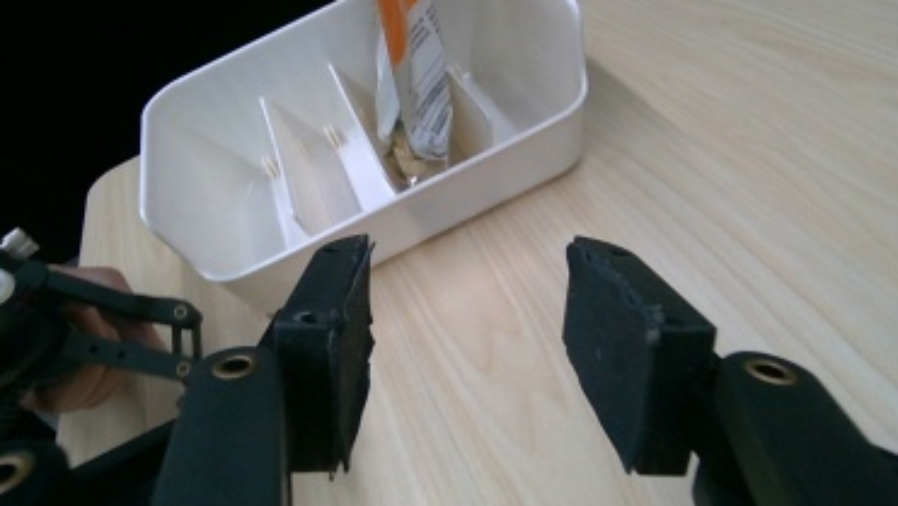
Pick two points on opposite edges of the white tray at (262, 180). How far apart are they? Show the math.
Actual size ≈ 23.0 cm
Edges: (154, 231), (580, 22)
Size in pixels = √((580 − 154)² + (231 − 22)²) = 475 px
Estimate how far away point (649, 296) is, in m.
0.078
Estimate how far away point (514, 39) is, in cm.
33.8
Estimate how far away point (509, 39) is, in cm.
34.5
